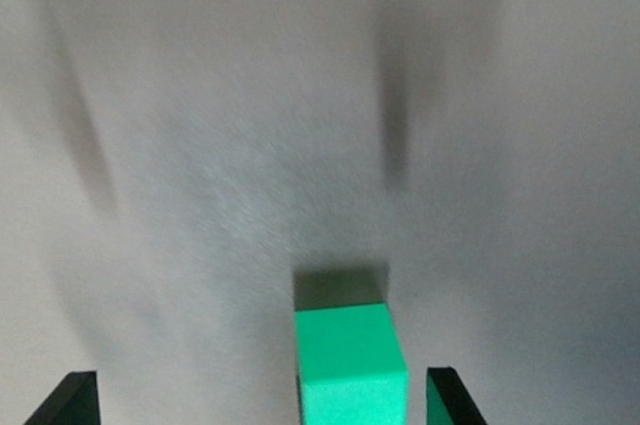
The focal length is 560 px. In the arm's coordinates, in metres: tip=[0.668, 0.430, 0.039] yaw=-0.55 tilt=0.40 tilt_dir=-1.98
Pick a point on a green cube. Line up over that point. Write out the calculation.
Green cube: at (348, 375)
Where the gripper would land: (261, 284)
Gap right in the image ≈ 0.027 m
Gap up in the image ≈ -0.007 m
Image right, in the arm's axes = (cos(yaw), sin(yaw)) = (cos(-0.55), sin(-0.55)) = (0.853, -0.523)
Image up, in the arm's axes = (-sin(yaw), cos(yaw)) = (0.523, 0.853)
Move = gap right × image right + gap up × image up = 0.027 × (0.853, -0.523) + (-0.007) × (0.523, 0.853) = (0.019, -0.020) m
New position = tip + move = (0.668, 0.430) + (0.019, -0.020) = (0.687, 0.410) m
Distance to move = √(0.019² + (-0.020)²) = 0.028 m
Lined up to begin with (within 0.02 m)? 0.028 ≥ 0.02, so no
